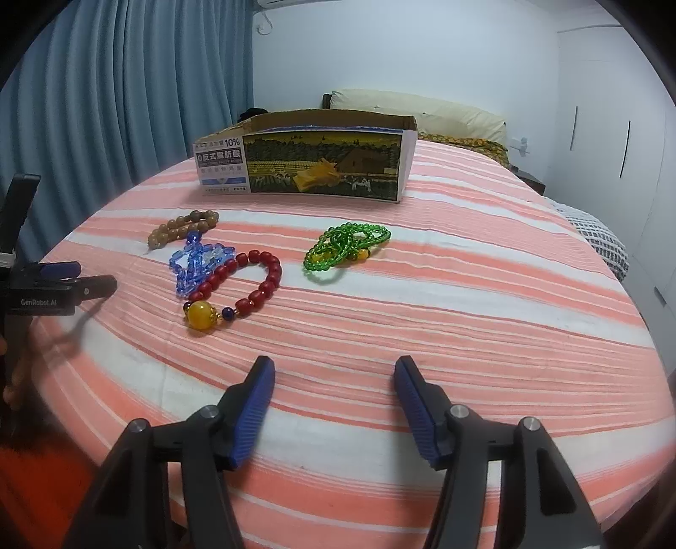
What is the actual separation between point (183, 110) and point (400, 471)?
2.034 meters

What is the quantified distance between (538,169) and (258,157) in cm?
296.7

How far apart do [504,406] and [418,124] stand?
2.384 metres

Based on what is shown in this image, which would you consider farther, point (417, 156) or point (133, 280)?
point (417, 156)

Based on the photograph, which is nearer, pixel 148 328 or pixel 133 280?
pixel 148 328

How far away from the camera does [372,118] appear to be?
1.191 feet

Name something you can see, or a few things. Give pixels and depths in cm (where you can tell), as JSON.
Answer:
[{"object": "open cardboard box", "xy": [304, 161], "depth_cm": 26.5}, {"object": "yellow bead", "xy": [201, 316], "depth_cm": 13.4}, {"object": "blue crystal string", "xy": [197, 264]}]

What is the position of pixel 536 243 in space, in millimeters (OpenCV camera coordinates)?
(228, -54, 222)

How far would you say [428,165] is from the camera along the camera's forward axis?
16.64 inches

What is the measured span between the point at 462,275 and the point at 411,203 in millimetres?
133

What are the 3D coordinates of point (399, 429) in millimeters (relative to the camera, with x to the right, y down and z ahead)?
(28, 59, 98)

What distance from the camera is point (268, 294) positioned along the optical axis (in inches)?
6.27

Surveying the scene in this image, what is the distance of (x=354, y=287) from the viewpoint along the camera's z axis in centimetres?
16.8

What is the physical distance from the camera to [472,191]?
323 mm

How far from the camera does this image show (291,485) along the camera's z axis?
80 mm

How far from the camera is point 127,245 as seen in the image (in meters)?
0.226

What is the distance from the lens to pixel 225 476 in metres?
0.080

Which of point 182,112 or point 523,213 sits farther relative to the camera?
point 182,112
